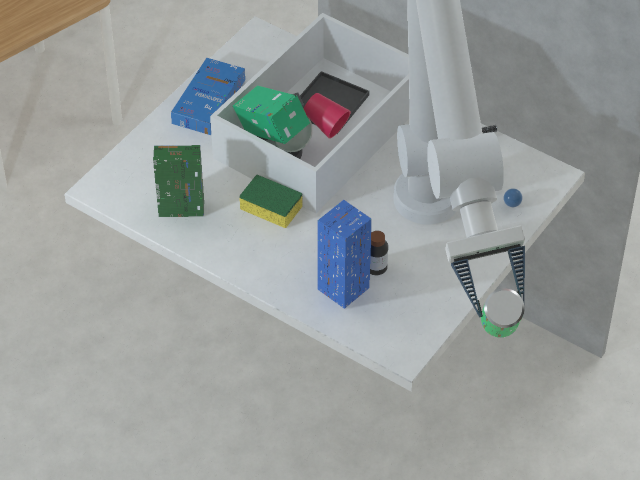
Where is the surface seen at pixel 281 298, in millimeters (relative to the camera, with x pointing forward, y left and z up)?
(3474, 73, -111)

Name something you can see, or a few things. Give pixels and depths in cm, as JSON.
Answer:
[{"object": "can", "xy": [502, 312], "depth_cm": 300.0}, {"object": "ball", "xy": [513, 197], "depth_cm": 360.1}]

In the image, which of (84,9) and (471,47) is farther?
(84,9)

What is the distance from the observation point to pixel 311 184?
140.28 inches

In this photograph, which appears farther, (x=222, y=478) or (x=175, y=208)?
(x=222, y=478)

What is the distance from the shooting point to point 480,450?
14.158 ft

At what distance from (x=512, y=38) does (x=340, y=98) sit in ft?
1.38

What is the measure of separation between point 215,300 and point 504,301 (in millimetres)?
1712

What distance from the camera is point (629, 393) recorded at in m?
4.43

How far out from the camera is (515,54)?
3982mm

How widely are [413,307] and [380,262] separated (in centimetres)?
10.8

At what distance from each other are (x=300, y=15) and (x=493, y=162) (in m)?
2.35

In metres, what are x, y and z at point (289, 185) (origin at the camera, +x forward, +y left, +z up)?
(3.612, 0.060, 0.108)

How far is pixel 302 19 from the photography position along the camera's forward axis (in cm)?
531.6

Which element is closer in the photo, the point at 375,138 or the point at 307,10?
the point at 375,138

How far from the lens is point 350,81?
12.671 ft

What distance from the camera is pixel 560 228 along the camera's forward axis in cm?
427.0

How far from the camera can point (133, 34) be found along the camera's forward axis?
5.27m
